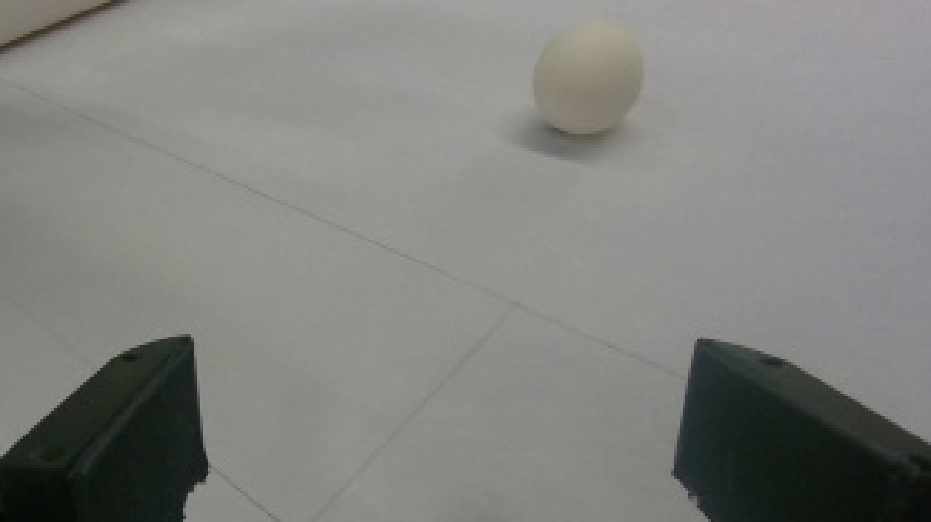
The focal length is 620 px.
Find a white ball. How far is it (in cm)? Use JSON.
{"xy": [589, 64], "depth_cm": 21.7}
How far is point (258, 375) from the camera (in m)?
0.176
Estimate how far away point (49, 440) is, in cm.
6.8
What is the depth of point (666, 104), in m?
0.256
